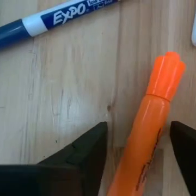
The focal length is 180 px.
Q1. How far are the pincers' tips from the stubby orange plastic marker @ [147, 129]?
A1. roughly 1.7 centimetres

